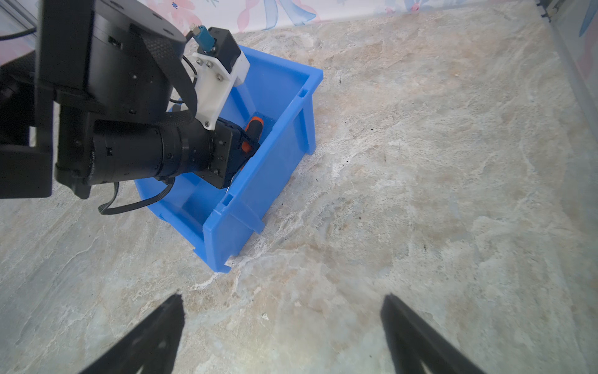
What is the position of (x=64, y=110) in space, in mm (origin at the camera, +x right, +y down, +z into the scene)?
(-139, -45, 133)

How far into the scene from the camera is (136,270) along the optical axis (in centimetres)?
31.7

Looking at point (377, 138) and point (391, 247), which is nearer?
point (391, 247)

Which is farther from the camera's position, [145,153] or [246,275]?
[246,275]

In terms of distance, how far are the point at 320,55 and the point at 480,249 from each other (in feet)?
1.256

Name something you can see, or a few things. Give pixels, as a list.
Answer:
- bin (259,181)
- screwdriver (256,124)

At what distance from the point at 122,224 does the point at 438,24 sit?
643 mm

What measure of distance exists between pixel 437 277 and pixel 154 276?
369mm

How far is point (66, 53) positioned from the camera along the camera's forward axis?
11.4 cm

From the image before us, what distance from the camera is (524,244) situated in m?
0.229

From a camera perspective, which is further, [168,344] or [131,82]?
[131,82]

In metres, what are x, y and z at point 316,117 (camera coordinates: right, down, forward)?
(0.055, -0.108, 0.355)

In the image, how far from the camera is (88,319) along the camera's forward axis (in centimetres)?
30.4

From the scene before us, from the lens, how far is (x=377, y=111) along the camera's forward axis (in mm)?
335

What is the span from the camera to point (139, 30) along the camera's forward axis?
0.118 m

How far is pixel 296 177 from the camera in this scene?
0.320 metres

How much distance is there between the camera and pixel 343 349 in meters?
0.229

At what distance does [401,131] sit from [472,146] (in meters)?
0.089
